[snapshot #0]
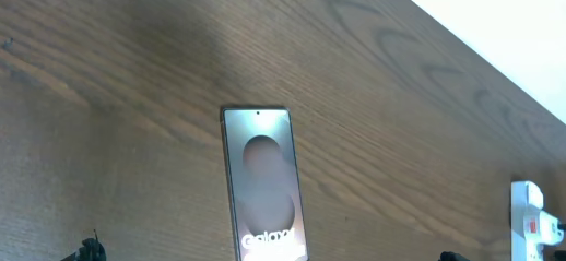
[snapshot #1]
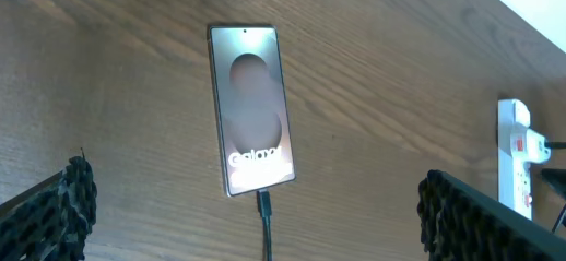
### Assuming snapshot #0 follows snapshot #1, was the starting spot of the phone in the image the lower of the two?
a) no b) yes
a

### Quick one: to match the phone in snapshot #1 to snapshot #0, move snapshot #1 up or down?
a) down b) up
a

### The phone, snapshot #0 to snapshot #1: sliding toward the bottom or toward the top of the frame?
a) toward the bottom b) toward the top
b

